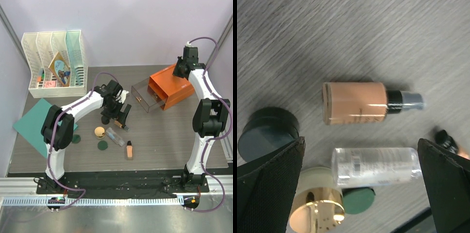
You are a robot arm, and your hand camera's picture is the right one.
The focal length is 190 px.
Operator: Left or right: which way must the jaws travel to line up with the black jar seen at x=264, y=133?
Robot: Left.
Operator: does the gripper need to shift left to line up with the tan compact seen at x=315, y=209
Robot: Yes.
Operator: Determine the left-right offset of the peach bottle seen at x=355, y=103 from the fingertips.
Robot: 0.6 centimetres left.
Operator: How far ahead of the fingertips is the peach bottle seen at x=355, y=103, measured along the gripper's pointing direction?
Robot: 2.6 centimetres.
